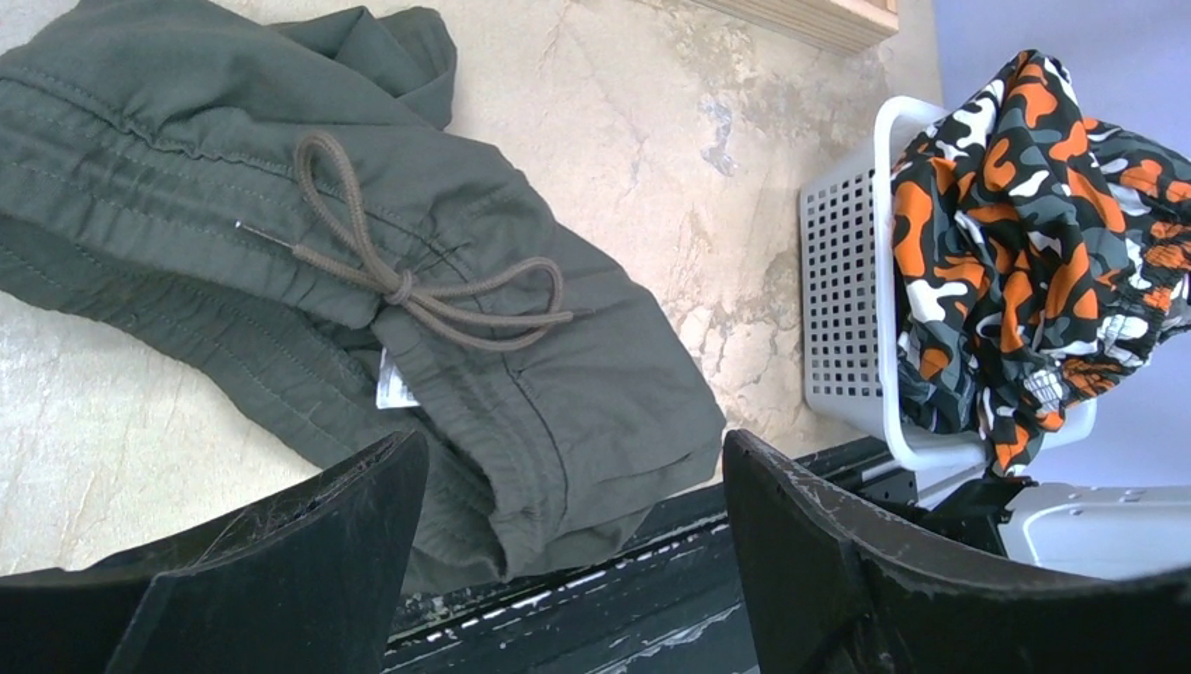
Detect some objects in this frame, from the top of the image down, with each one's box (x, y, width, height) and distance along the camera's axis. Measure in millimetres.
1. orange camouflage clothing: [892, 52, 299, 423], 390 mm
2. white plastic basket: [799, 97, 296, 373], 446 mm

